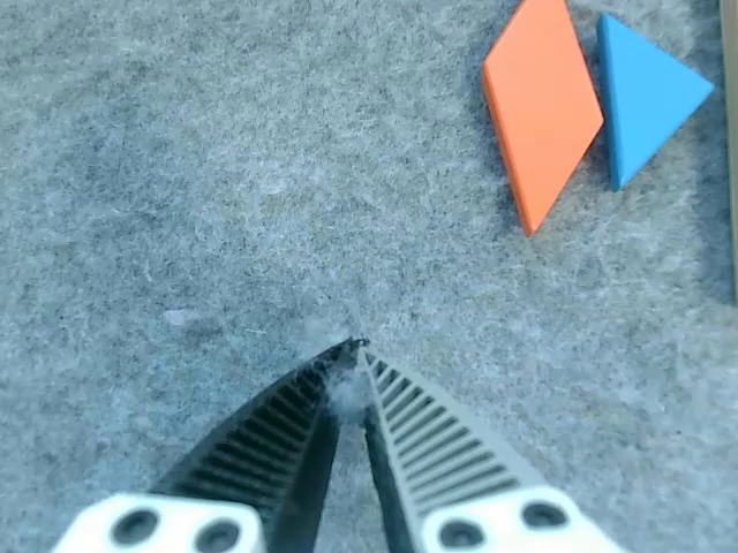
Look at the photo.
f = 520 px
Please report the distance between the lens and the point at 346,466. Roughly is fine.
~136mm
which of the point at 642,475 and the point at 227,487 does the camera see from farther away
the point at 642,475
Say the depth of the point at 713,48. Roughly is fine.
~138mm
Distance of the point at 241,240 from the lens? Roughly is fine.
~152mm
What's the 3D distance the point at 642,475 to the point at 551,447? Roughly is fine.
~21mm
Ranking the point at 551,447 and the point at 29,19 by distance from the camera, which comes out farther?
the point at 29,19
